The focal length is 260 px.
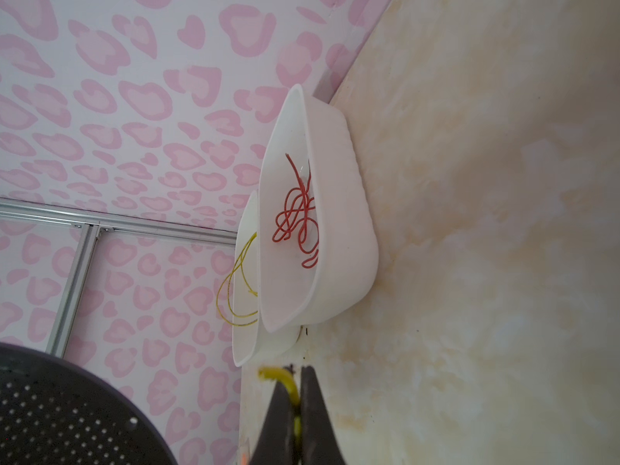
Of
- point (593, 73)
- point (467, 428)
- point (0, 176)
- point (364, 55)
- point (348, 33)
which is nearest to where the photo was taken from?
point (593, 73)

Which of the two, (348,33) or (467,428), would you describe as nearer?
(467,428)

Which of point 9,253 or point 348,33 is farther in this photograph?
point 9,253

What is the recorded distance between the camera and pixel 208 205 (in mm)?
649

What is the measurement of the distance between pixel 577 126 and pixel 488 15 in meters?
0.094

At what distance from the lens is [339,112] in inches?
11.73

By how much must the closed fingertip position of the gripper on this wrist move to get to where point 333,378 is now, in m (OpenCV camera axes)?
(0.030, 0.090, 0.175)

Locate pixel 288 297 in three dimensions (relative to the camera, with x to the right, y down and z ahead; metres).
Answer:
(-0.028, 0.076, 0.321)

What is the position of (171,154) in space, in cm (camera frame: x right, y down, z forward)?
(-26.7, -14.1, 48.4)

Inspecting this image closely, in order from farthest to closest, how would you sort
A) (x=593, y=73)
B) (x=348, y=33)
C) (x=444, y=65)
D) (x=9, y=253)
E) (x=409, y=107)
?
(x=9, y=253) → (x=348, y=33) → (x=409, y=107) → (x=444, y=65) → (x=593, y=73)

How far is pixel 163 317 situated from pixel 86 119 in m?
0.455

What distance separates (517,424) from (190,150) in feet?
1.737

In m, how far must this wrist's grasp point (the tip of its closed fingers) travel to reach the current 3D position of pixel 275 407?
0.023

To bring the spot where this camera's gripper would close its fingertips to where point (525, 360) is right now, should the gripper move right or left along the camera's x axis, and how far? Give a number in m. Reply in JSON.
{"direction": "right", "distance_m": 0.109}

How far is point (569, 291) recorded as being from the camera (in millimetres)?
120

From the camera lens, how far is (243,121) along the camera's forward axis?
0.428 m

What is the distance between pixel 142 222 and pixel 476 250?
0.759 m

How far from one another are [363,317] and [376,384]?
1.98 inches

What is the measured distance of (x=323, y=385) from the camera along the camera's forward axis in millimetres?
284

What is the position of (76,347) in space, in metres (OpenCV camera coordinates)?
(-0.530, 0.244, 0.557)

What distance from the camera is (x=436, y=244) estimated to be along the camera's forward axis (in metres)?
0.182

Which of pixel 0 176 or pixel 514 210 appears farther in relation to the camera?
pixel 0 176

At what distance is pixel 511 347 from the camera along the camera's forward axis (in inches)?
5.37

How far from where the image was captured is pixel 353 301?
227mm

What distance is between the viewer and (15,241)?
57.0 cm

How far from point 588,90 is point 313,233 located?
25.8 centimetres

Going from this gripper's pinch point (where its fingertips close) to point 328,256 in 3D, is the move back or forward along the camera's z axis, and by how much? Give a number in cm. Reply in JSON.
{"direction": "forward", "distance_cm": 9.4}
